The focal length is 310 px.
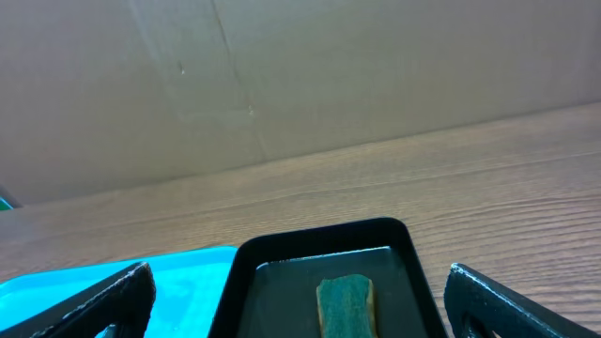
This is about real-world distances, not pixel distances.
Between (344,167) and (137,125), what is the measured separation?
1.458ft

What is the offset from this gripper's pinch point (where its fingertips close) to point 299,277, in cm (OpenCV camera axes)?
(0.2, 8.6, 24.1)

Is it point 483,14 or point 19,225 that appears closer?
point 483,14

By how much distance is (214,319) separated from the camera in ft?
0.896

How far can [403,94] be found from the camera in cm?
56.4

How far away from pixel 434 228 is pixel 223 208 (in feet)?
1.091

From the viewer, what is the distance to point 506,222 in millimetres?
339

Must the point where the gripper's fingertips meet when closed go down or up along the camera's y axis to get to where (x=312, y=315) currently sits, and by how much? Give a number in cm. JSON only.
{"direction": "down", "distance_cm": 10.6}

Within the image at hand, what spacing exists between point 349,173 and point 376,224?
0.204 meters

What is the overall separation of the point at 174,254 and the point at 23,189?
0.676 m

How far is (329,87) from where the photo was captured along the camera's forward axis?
1.867 feet

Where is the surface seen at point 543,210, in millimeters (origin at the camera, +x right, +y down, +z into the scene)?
(278, 49, 342)

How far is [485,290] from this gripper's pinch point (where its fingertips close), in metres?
0.051

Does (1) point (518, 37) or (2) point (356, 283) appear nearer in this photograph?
(2) point (356, 283)

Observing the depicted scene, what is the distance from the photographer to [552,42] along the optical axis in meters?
0.500

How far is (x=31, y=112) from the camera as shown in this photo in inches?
26.03

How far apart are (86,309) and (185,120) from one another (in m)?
0.605

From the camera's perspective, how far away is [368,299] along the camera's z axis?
0.263m

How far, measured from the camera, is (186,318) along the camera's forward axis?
0.324 metres

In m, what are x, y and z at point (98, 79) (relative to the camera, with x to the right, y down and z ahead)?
(-0.398, -0.176, 0.602)

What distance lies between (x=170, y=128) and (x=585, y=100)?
2.600 feet

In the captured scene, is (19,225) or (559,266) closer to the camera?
(559,266)

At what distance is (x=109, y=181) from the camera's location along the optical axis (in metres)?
0.738

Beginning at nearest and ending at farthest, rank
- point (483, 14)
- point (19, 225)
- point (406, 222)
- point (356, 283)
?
point (356, 283) < point (406, 222) < point (483, 14) < point (19, 225)

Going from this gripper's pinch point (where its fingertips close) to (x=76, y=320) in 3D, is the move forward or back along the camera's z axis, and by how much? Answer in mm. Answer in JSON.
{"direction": "back", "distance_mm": 31}

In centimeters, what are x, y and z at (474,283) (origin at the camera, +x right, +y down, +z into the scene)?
(4.7, 3.0, 8.0)

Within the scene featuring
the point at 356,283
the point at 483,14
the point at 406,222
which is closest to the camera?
the point at 356,283
